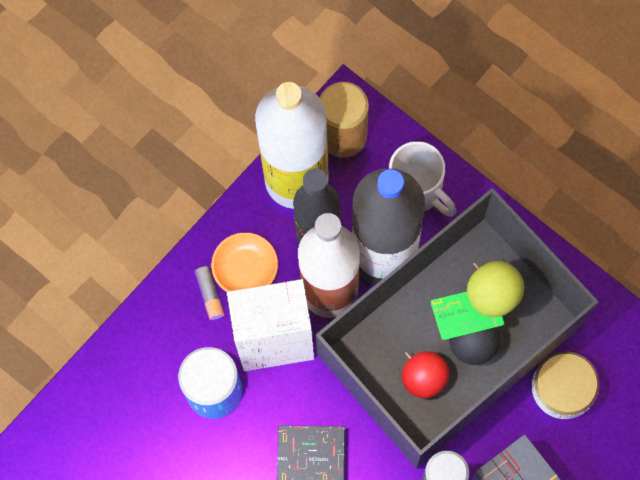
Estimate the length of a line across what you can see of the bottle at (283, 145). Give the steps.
Real span ≈ 8.3 cm
Edges: (260, 149), (326, 139)
Span in pixels = √((326 - 260)² + (149 - 139)²) = 67 px
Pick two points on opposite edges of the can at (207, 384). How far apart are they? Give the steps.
Real span ≈ 7.1 cm
Edges: (185, 395), (236, 370)
Span in pixels = √((236 - 185)² + (395 - 370)²) = 57 px
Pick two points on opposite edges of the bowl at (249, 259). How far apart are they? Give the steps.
Real span ≈ 8.6 cm
Edges: (212, 266), (275, 255)
Span in pixels = √((275 - 212)² + (266 - 255)²) = 64 px
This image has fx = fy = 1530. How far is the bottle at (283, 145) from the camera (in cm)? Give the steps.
Distance = focal length × real span / span in pixels = 1530 × 8.3 / 67 = 189.5 cm
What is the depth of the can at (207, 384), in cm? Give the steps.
Distance = focal length × real span / span in pixels = 1530 × 7.1 / 57 = 190.6 cm
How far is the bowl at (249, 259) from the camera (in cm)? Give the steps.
Distance = focal length × real span / span in pixels = 1530 × 8.6 / 64 = 205.6 cm
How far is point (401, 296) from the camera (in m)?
2.069
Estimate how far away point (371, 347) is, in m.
2.049
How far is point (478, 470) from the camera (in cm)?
192.8
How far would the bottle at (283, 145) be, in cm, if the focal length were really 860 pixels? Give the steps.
Distance = focal length × real span / span in pixels = 860 × 8.3 / 67 = 106.5 cm
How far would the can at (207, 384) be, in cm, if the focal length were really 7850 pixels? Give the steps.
Distance = focal length × real span / span in pixels = 7850 × 7.1 / 57 = 977.8 cm
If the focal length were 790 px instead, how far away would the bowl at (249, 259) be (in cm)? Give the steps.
Distance = focal length × real span / span in pixels = 790 × 8.6 / 64 = 106.2 cm
